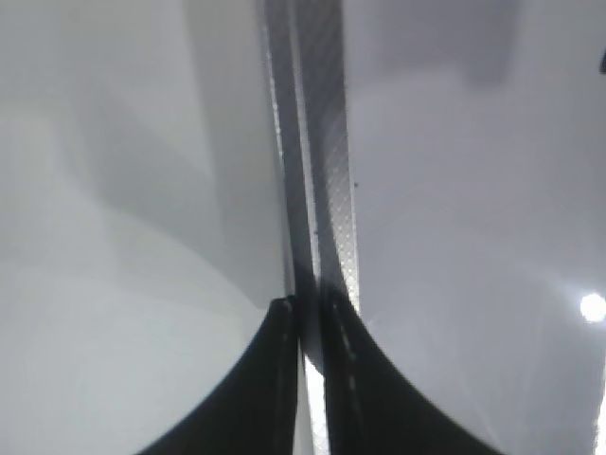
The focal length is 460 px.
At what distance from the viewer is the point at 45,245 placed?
12.9 centimetres

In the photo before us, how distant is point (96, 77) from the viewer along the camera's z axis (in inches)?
4.45

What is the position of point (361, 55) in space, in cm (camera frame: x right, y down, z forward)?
(1.3, -3.7, 10.9)

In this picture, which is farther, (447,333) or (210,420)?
(447,333)

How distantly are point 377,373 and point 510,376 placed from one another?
0.084 m

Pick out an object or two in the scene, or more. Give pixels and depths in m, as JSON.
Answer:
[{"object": "grey frame rail", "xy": [317, 189], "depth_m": 0.116}]

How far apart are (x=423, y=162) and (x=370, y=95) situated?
0.022 metres

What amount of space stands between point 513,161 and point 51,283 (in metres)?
0.131

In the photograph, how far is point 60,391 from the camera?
0.486ft

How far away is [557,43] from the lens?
11.2 centimetres

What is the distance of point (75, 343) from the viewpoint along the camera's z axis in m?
0.142

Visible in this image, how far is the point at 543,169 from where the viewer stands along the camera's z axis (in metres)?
0.121

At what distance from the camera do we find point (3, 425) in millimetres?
152

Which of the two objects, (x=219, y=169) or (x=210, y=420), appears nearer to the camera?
(x=210, y=420)

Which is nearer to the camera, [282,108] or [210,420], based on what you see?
[210,420]

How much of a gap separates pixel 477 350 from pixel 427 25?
9.4 cm

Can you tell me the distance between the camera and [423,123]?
4.54 inches

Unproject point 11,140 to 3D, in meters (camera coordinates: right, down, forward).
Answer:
(-0.074, -0.019, 0.118)
